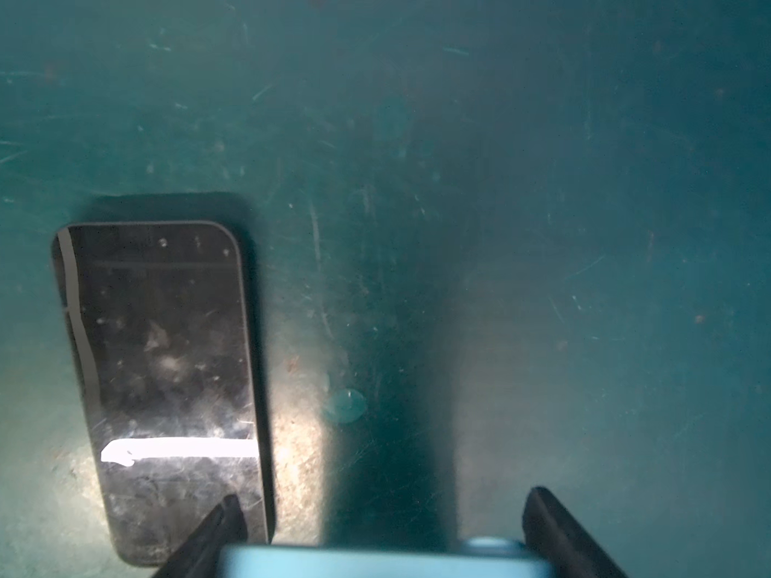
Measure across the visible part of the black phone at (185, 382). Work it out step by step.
Actual span: about 7.5 cm
Opposite edges: (83, 401), (258, 369)
Span in the image = sqrt((258 - 83)^2 + (401 - 369)^2) = 178 px
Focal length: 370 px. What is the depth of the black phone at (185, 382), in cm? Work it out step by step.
Distance from the camera = focal length * actual span / span in the image = 370 * 7.5 / 178 = 15.6 cm
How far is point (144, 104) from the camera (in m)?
0.136
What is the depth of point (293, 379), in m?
0.159
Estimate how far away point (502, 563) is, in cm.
6.7
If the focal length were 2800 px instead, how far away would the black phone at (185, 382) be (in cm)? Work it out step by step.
Distance from the camera = focal length * actual span / span in the image = 2800 * 7.5 / 178 = 118.0 cm
